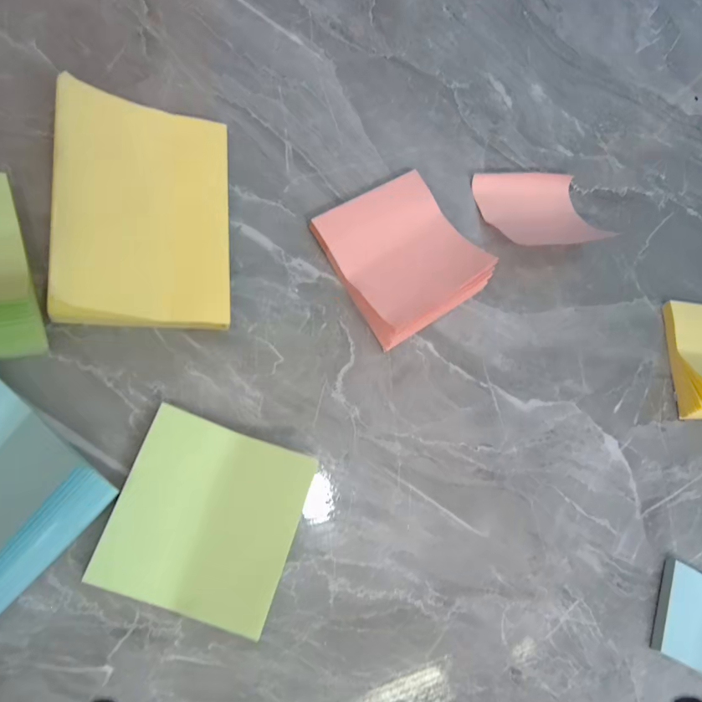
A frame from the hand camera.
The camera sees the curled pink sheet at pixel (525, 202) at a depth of 36.2 cm.
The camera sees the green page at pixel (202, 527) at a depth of 24.7 cm.
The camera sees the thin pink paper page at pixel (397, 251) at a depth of 31.6 cm.
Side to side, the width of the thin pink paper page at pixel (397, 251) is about 7.8 cm.
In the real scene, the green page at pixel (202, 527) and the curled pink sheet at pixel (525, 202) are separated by 26.7 cm, point to point.
